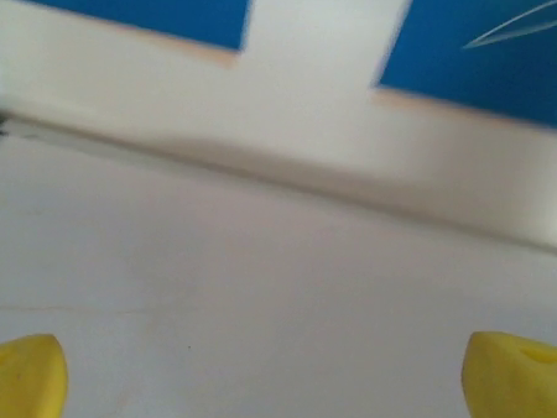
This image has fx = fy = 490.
Seen from the camera, the point at [488, 119] lies at a depth of 45.5cm.
The image puts the point at [222, 62] at a depth of 44.6cm.
As far as I can tell, the point at [76, 98] is 50.0cm from the camera.
The estimated depth of the point at [536, 24] from the camera is 38.6cm.
